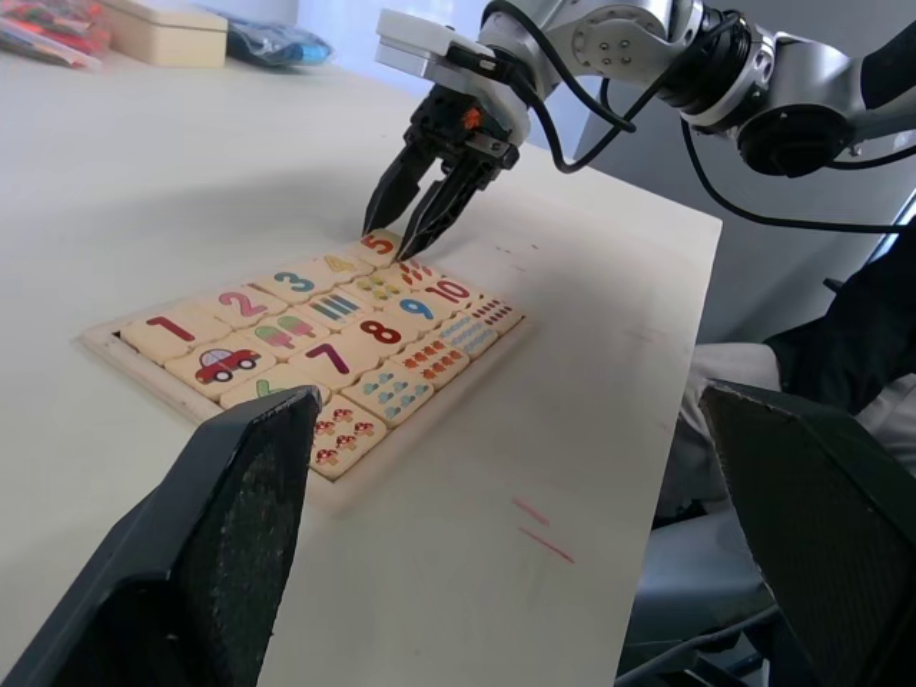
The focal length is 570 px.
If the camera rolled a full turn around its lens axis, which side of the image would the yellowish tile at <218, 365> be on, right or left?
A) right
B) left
B) left
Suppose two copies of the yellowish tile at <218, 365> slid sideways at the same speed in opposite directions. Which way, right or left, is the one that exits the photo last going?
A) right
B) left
A) right
